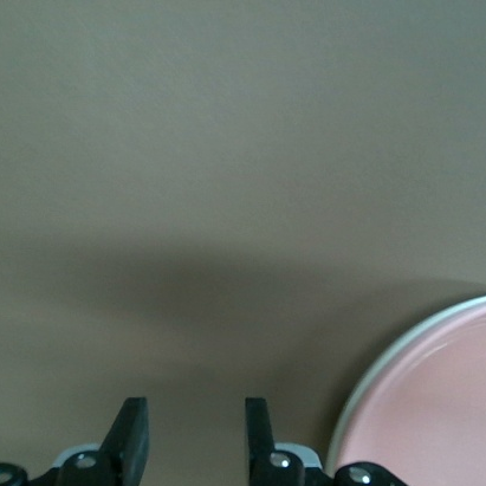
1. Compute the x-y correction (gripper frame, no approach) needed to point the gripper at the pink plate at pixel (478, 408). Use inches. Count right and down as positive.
+6.0, +1.4
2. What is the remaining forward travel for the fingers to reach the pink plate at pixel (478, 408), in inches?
3.5
